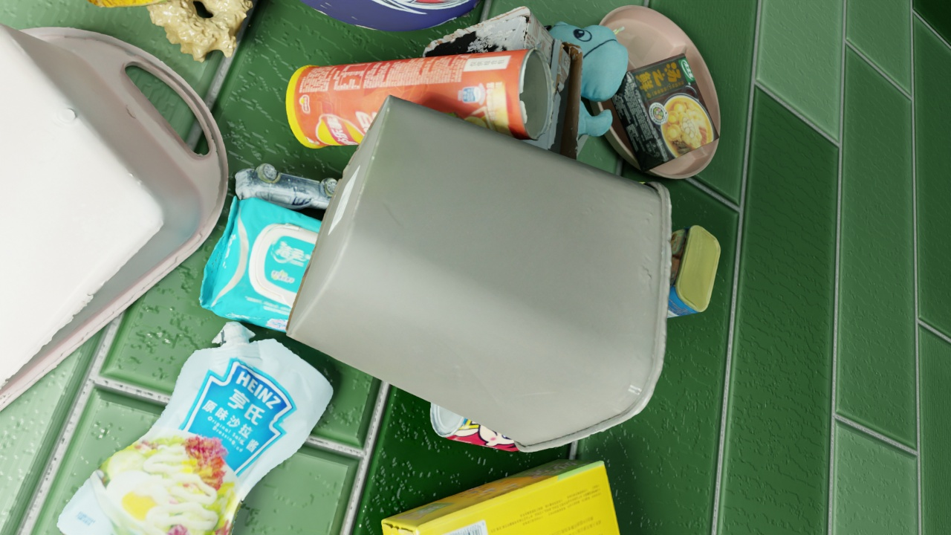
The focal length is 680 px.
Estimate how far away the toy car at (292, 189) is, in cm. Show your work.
Opposite edges: (235, 177), (332, 195)
Real size across the view ≈ 8.4 cm
Size in the image = √((332 − 235)² + (195 − 177)²) = 99 px
Distance from the camera = focal length × real size ÷ size in the image = 680 × 8.4 ÷ 99 = 57.7 cm
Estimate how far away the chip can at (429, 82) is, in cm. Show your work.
Opposite edges: (285, 104), (552, 94)
Real size across the view ≈ 21.9 cm
Size in the image = √((552 − 285)² + (104 − 94)²) = 267 px
Distance from the camera = focal length × real size ÷ size in the image = 680 × 21.9 ÷ 267 = 55.8 cm
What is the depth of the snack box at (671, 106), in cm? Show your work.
Opposite edges: (637, 68), (675, 159)
Real size across the view ≈ 11.8 cm
Size in the image = √((675 − 637)² + (159 − 68)²) = 99 px
Distance from the camera = focal length × real size ÷ size in the image = 680 × 11.8 ÷ 99 = 81.1 cm
